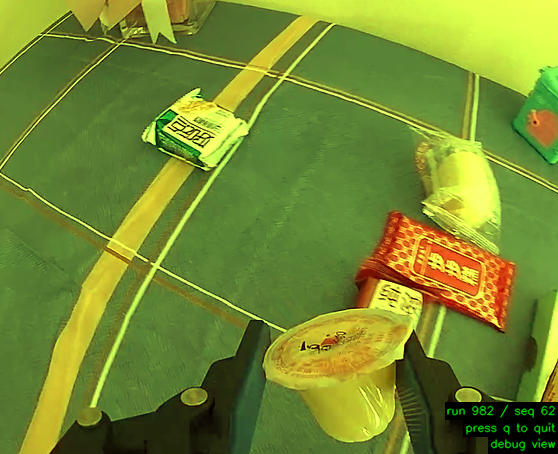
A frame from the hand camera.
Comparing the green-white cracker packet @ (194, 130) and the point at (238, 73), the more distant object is the point at (238, 73).
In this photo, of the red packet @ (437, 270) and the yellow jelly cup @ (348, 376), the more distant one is the red packet.
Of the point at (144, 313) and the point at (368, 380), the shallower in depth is the point at (368, 380).
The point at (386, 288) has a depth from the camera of twenty-one centimetres.
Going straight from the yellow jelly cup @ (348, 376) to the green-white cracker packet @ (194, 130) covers twenty-three centimetres.
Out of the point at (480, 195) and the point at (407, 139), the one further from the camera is the point at (407, 139).
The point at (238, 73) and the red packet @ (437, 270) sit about twenty-seven centimetres from each other.
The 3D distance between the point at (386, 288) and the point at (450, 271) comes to six centimetres.
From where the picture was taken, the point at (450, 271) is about twenty-three centimetres away.
